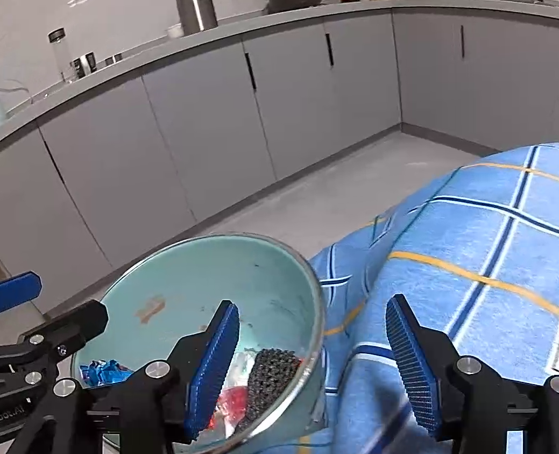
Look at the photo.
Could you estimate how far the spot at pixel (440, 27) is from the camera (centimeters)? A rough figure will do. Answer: 118 cm
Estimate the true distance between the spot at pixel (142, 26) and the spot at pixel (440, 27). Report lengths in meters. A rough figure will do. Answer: 1.40 m
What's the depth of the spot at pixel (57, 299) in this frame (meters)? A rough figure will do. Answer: 1.10 m
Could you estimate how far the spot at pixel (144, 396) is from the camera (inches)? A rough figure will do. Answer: 3 in
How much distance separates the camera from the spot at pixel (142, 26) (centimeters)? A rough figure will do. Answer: 130 cm
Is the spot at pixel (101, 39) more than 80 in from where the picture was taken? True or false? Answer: false
